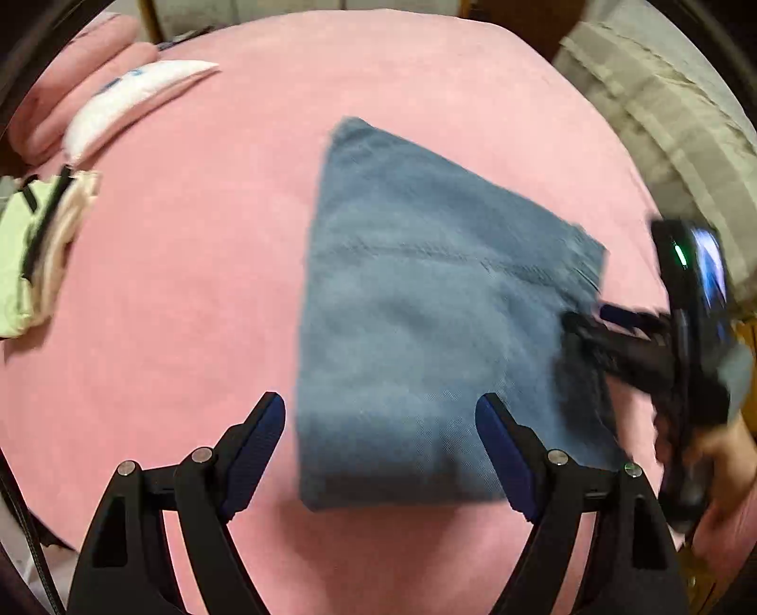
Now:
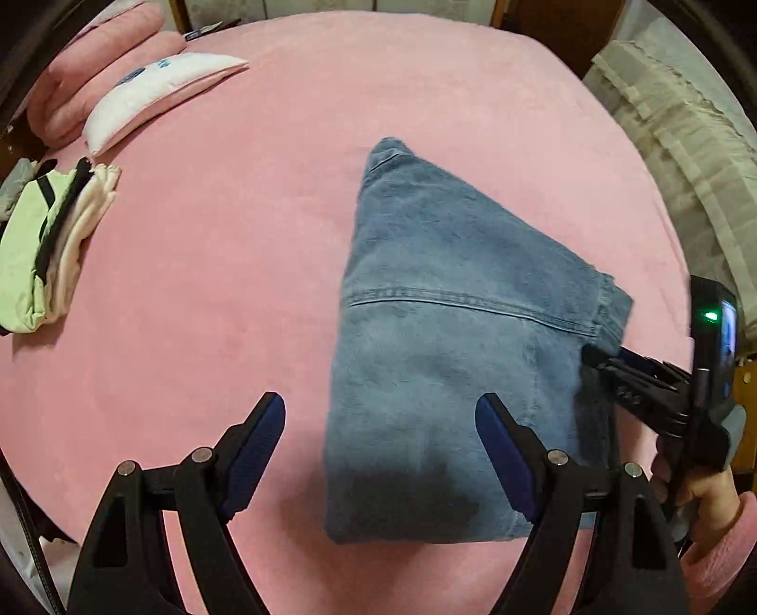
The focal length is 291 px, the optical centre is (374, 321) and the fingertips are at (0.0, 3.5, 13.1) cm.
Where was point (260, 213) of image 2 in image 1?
[232, 198]
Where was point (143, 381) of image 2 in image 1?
[130, 367]
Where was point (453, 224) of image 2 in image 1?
[411, 183]
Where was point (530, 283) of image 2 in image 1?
[495, 233]
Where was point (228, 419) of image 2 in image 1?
[209, 397]
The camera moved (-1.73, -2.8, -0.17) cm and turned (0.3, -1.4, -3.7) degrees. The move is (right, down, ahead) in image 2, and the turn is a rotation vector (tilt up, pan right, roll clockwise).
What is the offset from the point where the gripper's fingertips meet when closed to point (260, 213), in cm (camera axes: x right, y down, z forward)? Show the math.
Match in image 1: (232, 198)
Lens distortion: too large to triangulate
Estimated depth ≈ 28.5 cm
Right of the camera ≈ -12.4 cm
Down from the camera ≈ -11.9 cm
From the fingertips = (right, down, depth) − fingertips = (-12.4, -11.9, 28.5) − (0.0, 3.5, 13.1) = (-12.4, -15.4, 15.4) cm
Would closing now pinch that exact spot? no
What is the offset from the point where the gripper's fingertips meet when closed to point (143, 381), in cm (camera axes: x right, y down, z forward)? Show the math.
Match in image 1: (130, 367)
Lens distortion: too large to triangulate
Estimated depth ≈ 23.1 cm
Right of the camera ≈ -24.5 cm
Down from the camera ≈ 6.3 cm
From the fingertips = (right, down, depth) − fingertips = (-24.5, 6.3, 23.1) − (0.0, 3.5, 13.1) = (-24.5, 2.8, 10.0) cm
Would closing now pinch that exact spot? no
